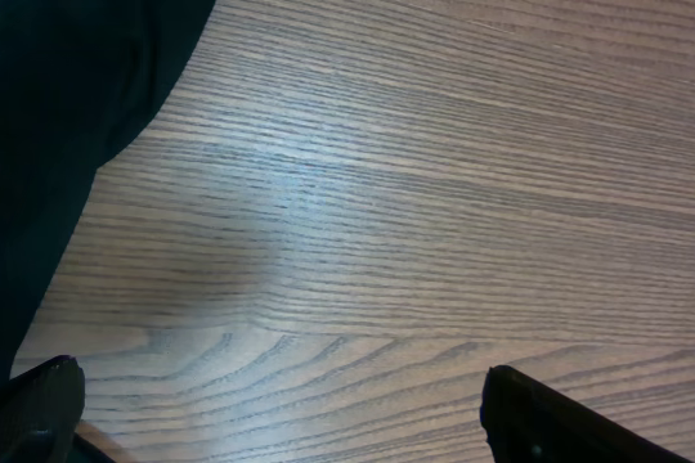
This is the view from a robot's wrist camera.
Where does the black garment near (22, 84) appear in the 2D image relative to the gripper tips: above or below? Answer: Above.
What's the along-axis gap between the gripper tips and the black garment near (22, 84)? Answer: Approx. 0.098m.
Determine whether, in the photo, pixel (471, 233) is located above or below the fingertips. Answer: Above.
